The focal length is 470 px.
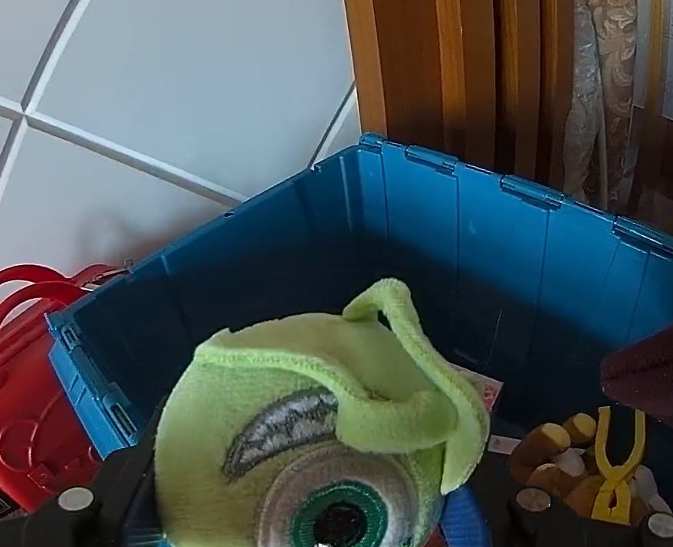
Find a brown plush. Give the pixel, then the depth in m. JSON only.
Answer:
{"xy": [556, 444], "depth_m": 0.368}

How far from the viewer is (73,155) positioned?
49.5 centimetres

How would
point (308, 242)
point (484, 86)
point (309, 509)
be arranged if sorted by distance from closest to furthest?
point (309, 509) < point (308, 242) < point (484, 86)

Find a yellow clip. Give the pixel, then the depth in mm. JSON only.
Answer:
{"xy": [620, 474], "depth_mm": 330}

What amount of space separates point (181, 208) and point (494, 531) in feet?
2.02

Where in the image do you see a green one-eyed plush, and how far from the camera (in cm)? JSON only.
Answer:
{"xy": [317, 459], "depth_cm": 7.4}

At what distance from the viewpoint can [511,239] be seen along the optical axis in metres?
0.44

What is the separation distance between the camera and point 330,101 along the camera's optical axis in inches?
27.18

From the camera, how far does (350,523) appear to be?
0.07 meters

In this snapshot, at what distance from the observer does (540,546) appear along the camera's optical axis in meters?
0.06

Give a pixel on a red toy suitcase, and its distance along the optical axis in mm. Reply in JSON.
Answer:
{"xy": [11, 413], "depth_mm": 374}

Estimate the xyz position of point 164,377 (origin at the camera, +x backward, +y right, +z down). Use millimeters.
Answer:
(-453, -176, 106)

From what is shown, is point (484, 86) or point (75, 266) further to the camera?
point (484, 86)

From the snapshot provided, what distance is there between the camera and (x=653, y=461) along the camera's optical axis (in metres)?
0.40

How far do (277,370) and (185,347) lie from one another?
0.41m

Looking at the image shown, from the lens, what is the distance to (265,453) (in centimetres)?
7.4

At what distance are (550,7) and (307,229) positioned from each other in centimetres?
62.7

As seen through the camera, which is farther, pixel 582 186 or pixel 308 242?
pixel 582 186

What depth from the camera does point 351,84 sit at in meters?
0.70

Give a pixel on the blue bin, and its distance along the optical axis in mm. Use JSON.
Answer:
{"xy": [455, 229], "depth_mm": 491}

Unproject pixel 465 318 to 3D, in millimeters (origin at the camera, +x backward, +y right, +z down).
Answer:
(-538, 152, 52)
